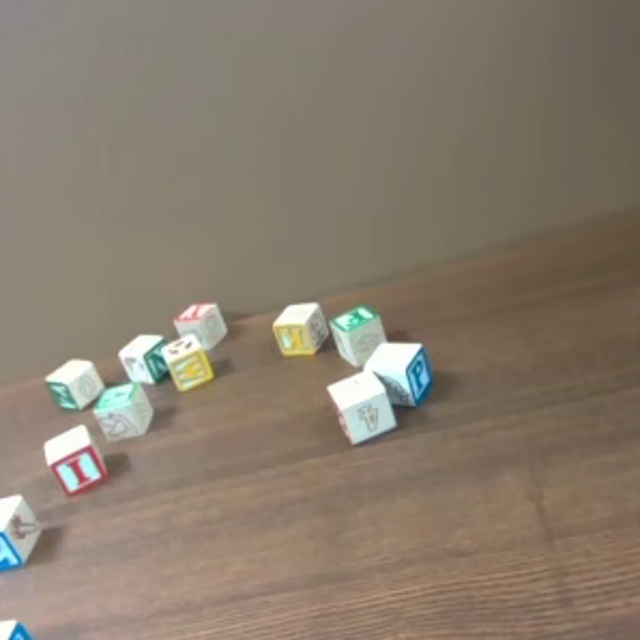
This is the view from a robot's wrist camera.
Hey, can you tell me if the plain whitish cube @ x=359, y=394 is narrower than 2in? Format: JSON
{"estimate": true}

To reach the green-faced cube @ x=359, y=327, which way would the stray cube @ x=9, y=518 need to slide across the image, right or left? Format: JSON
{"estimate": "right"}

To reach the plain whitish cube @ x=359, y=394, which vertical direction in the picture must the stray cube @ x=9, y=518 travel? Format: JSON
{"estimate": "up"}

